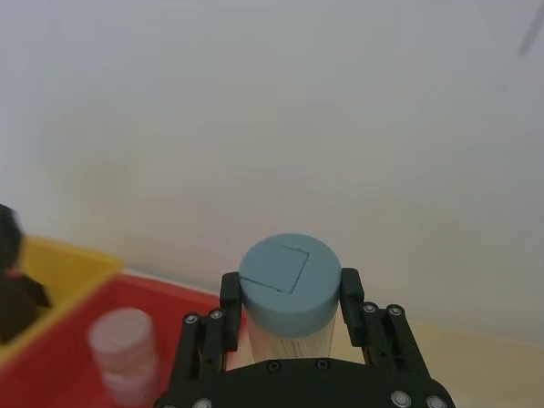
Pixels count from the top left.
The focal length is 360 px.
Seen from the camera, of the grey-blue lid at pixel (288, 295) and the surface at (434, 402) the further one is the grey-blue lid at pixel (288, 295).
Seen from the camera, of the surface at (142, 377) and the surface at (281, 173) the further one is the surface at (281, 173).
Seen from the camera, of the surface at (529, 24) and the surface at (96, 353) the further one is the surface at (96, 353).
The distance from the camera to the surface at (439, 272) comes out to 36.3 centimeters.
The surface at (88, 379) lies at roughly 35.5 centimeters from the camera.
